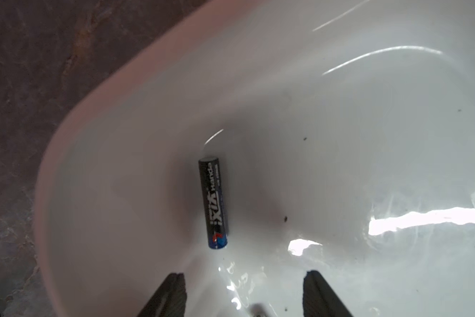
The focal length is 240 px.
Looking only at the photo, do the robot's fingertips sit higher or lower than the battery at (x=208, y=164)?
lower
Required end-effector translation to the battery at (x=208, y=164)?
1.6 cm to the left / 3.1 cm up / 3.5 cm forward
